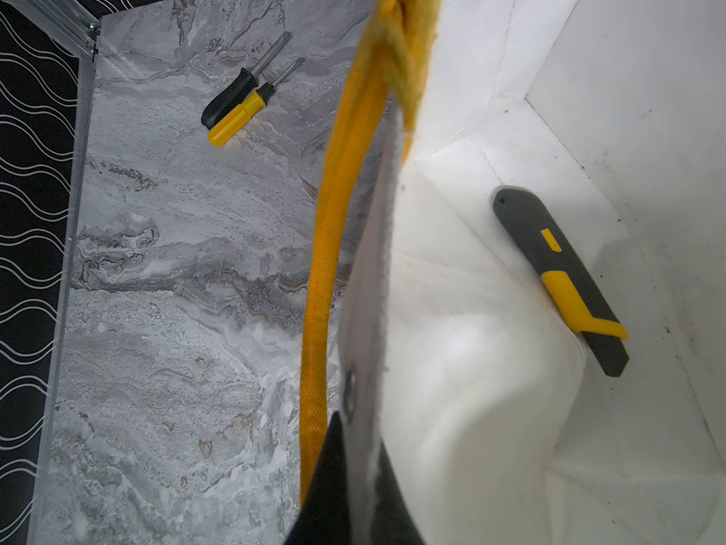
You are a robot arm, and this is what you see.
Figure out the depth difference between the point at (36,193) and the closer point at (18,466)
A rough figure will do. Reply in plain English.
I'd say 5 centimeters.
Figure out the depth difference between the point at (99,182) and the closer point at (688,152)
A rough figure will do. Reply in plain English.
I'd say 18 centimeters.
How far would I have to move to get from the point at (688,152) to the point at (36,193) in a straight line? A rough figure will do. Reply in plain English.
That's roughly 63 centimeters.
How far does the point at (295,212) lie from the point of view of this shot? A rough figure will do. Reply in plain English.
32 centimeters or so.
